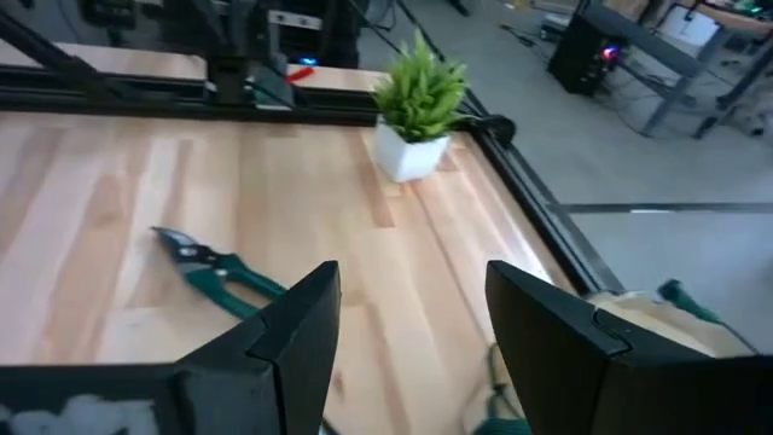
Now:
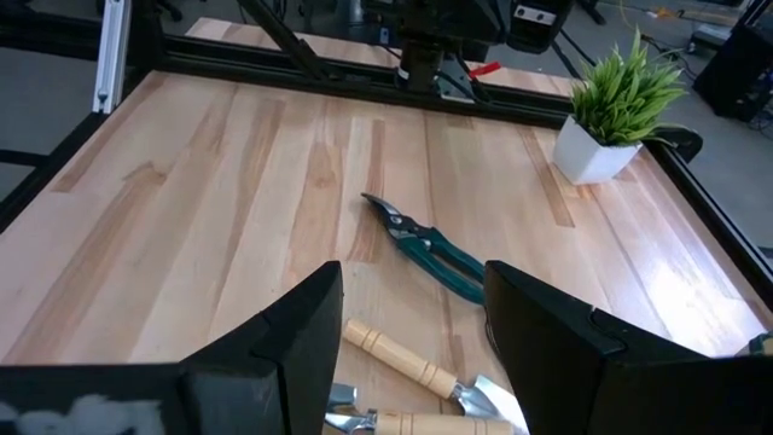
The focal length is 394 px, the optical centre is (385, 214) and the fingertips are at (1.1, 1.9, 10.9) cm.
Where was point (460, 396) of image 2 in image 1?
out of view
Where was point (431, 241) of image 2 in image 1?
[228, 269]
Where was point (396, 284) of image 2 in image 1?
[185, 328]
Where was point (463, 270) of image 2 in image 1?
[265, 295]
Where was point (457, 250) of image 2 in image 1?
[255, 275]
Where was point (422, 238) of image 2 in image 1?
[216, 268]
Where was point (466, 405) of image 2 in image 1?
out of view
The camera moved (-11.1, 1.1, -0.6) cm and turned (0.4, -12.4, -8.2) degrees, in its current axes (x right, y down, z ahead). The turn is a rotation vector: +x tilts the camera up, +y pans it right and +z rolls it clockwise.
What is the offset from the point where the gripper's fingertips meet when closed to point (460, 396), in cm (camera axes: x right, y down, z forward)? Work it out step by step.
Match in image 1: out of view, so can't triangulate
Estimated depth ~ 27.8 cm
Right of the camera = (x - centre x) * depth / focal length = (460 - 385) * 27.8 / 394 = 5.3 cm
Down from the camera = (y - centre y) * depth / focal length = (396 - 214) * 27.8 / 394 = 12.8 cm
From the fingertips = (right, down, depth) - fingertips = (5.3, 12.8, 27.8) - (1.1, 1.9, 10.9) = (4.2, 10.9, 16.9) cm
Is that point where the fingertips would close? no
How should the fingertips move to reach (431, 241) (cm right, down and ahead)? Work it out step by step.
Match in image 1: (228, 269)
Lens distortion: small
Without the rotation = (228, 269) rotated by (-0.4, 12.4, 8.2) degrees = (314, 253)
Parallax in x = 314 - 431 = -117 px
Pixels from centre = 314 - 385 = -71 px
Depth = (focal length * move right - pixels from centre * move ahead) / parallax = (394 * (-11.1) - (-71) * (-0.6)) / (-117) = (-4373.4 - 42.6) / (-117) = -4416 / (-117) = 37.7 cm
Right of the camera = (x - centre x) * depth / focal length = (431 - 385) * 37.7 / 394 = 4.4 cm
Down from the camera = (y - centre y) * depth / focal length = (241 - 214) * 37.7 / 394 = 2.6 cm
From the fingertips = (right, down, depth) - fingertips = (4.4, 2.6, 37.7) - (1.1, 1.9, 10.9) = (3.3, 0.7, 26.8) cm
Is that point where the fingertips would close? no
